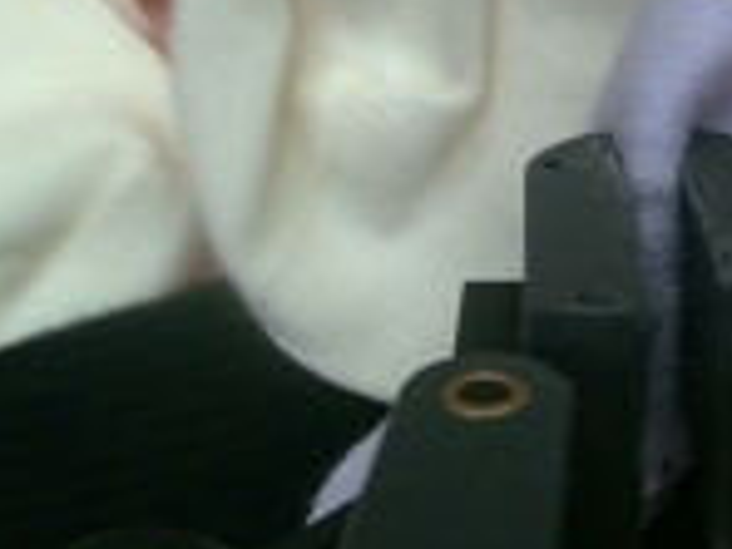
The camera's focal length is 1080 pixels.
Tell me how far into the scene the surface at (244, 412) sits, measured from the camera. Report lengths in cm. -> Around 14.8 centimeters
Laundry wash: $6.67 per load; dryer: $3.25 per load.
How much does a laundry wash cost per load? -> A laundry wash costs $6.67 per load.
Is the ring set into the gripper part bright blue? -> No, it's a brass or copper colour.
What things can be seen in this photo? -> The photo shows a dark gripper, cream fabric, pale purple fabric and a dark area below the cream fabric.
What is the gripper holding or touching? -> The gripper has a piece of soft fabric between its jaws.
